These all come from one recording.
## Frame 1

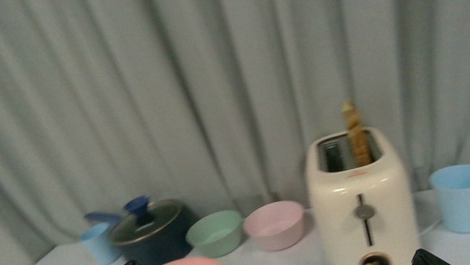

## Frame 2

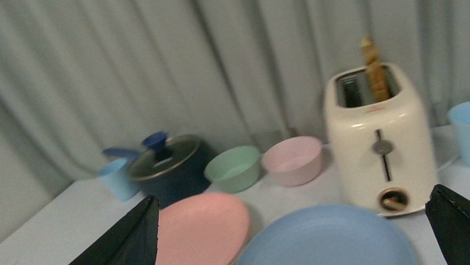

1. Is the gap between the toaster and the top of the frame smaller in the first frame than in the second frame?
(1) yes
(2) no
(2) no
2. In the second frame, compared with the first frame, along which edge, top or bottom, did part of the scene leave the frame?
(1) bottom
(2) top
(2) top
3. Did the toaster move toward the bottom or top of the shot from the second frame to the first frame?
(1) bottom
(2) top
(1) bottom
